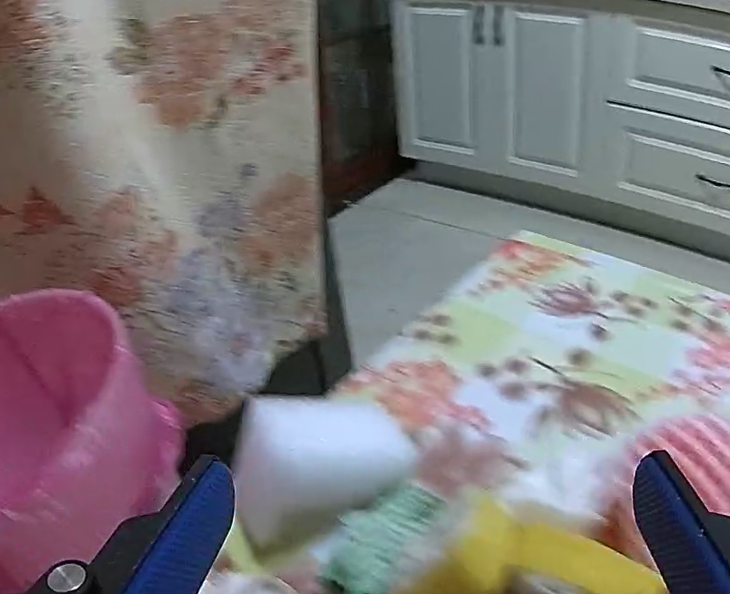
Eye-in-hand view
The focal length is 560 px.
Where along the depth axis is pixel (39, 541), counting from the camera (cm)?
I'd estimate 22.3 cm.
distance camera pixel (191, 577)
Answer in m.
Around 0.094 m.
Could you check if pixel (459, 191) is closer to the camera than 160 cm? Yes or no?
No
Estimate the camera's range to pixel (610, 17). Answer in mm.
1329 mm or so.
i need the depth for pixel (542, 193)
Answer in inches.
Maybe 70.6 in.
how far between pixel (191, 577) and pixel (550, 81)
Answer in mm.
Around 1724 mm.
